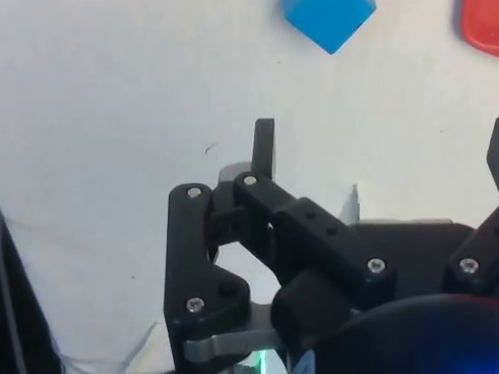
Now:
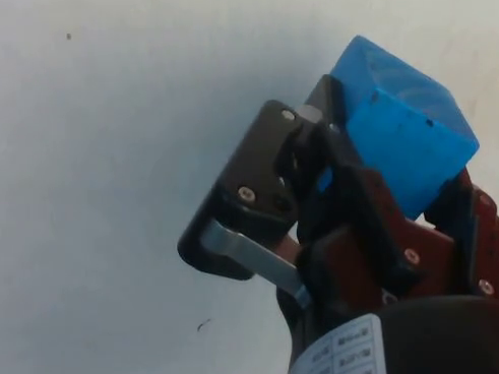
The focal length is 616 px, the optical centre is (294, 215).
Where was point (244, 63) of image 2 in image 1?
out of view
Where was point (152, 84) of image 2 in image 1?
out of view
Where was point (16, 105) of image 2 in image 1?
out of view
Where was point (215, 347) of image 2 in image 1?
[218, 166]
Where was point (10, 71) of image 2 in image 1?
out of view
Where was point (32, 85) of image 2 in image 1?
out of view
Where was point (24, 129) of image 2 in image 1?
out of view
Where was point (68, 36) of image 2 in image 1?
out of view
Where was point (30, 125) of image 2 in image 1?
out of view
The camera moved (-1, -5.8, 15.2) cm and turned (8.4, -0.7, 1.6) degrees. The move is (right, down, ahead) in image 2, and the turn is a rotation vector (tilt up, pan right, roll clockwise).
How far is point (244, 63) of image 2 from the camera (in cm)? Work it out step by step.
Same point in image 1: out of view, so can't triangulate
Estimated depth ≈ 34.9 cm
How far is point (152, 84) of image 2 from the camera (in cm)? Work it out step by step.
Same point in image 1: out of view, so can't triangulate
Estimated depth ≈ 35.5 cm
